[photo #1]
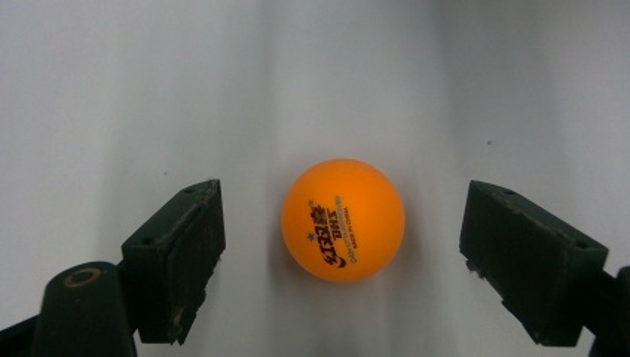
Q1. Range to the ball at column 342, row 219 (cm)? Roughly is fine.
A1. 9

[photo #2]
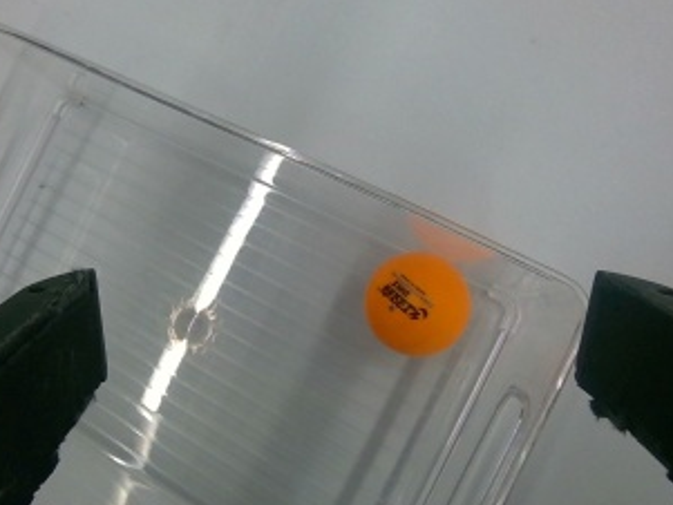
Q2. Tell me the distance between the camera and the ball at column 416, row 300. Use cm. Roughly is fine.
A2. 18

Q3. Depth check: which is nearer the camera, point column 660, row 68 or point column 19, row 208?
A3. point column 660, row 68

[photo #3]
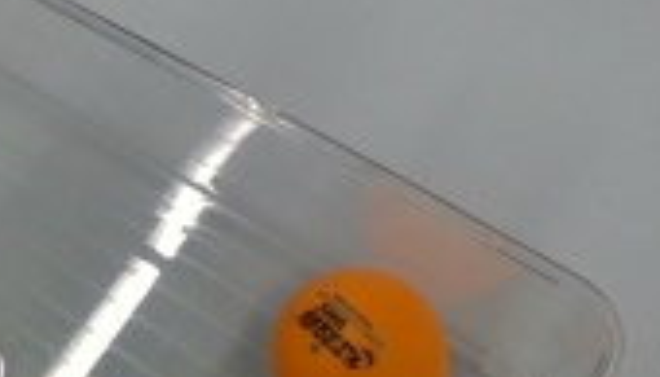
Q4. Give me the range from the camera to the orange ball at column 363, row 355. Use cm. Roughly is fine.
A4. 18

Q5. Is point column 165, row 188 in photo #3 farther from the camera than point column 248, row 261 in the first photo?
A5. Yes

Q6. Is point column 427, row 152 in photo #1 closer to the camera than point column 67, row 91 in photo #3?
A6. Yes

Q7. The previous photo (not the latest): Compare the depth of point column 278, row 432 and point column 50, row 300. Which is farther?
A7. point column 278, row 432

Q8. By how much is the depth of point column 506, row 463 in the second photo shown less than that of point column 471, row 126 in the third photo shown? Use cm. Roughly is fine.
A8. 4

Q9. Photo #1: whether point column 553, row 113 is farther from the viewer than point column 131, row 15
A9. No

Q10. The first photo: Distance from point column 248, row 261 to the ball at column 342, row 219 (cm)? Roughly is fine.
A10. 6

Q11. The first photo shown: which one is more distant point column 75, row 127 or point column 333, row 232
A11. point column 75, row 127

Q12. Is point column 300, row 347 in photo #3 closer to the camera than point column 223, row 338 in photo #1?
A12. No

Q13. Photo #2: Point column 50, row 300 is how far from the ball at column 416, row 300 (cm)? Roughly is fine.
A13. 13

